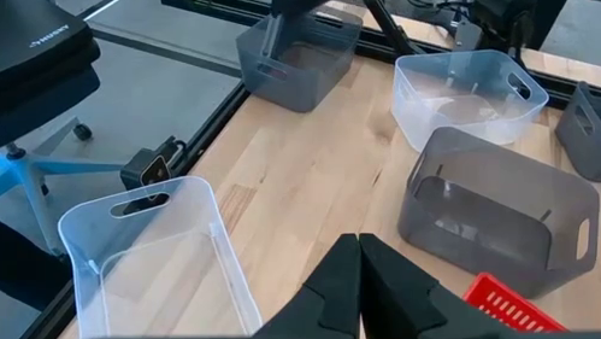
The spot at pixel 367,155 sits 0.56m from the camera.
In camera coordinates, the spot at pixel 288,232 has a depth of 0.47m.
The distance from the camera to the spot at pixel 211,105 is 2.07m.
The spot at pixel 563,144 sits 0.59m from the camera.
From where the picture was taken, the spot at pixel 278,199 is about 0.50m away.
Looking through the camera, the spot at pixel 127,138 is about 1.87m away.
